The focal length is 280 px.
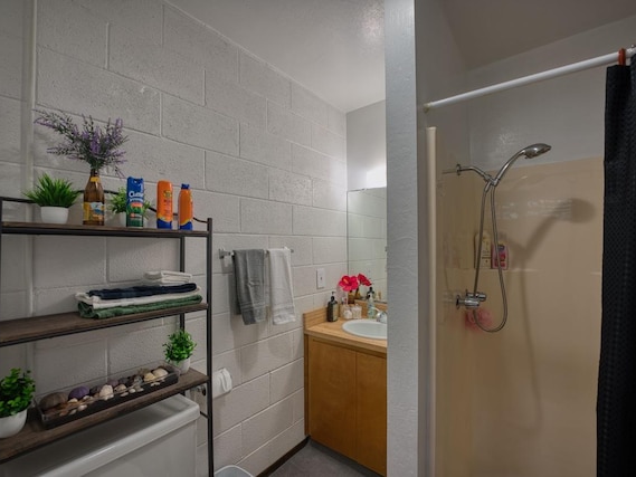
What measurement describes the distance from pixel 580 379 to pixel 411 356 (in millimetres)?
1259

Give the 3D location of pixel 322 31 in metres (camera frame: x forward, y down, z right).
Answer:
(1.50, -1.11, 0.02)

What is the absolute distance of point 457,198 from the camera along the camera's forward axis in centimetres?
136

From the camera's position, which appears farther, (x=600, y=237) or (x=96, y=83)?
(x=600, y=237)

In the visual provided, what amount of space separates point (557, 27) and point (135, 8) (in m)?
2.08

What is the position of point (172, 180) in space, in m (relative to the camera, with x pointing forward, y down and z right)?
(1.35, -0.28, -0.69)

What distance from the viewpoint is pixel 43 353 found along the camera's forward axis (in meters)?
1.00

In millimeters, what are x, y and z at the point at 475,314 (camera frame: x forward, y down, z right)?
(1572, 429, 890)

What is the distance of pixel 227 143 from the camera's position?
1.58 m

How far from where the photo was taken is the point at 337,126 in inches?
93.0

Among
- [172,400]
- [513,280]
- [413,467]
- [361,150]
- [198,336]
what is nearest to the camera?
[413,467]

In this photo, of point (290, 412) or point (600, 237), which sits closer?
point (600, 237)

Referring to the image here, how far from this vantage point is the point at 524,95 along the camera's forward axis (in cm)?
169

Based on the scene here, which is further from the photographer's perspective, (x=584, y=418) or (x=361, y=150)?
(x=361, y=150)

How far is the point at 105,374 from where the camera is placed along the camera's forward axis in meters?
1.13

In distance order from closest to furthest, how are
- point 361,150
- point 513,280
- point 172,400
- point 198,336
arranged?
point 172,400 → point 198,336 → point 513,280 → point 361,150

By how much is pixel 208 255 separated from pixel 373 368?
3.82 feet

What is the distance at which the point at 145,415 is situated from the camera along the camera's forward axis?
1099 mm

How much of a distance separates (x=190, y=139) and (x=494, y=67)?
6.24 feet

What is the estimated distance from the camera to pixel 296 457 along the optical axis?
192 cm

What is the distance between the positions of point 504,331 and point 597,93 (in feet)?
4.63

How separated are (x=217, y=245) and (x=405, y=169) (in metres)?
1.05

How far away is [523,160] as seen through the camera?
1.68 m
